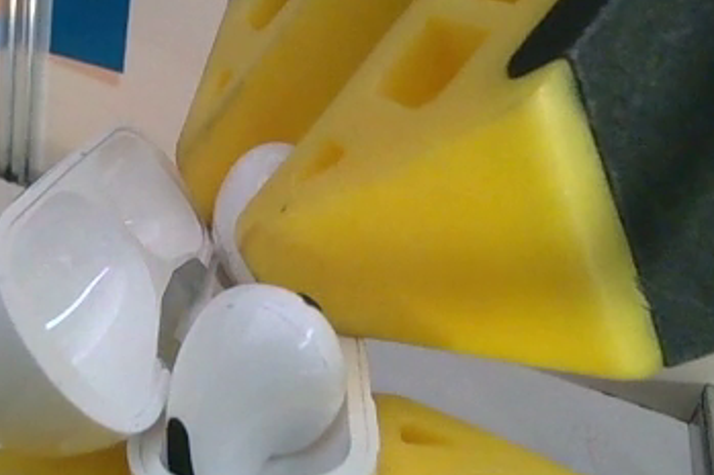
How wide is the seated earbud, for grasping purposes? Roughly is fine. -> To fit around the seated earbud, the fingers should spread 14 millimetres.
Depth reading at the seated earbud? Roughly is fine. -> Measured from the camera, the seated earbud is 65 millimetres away.
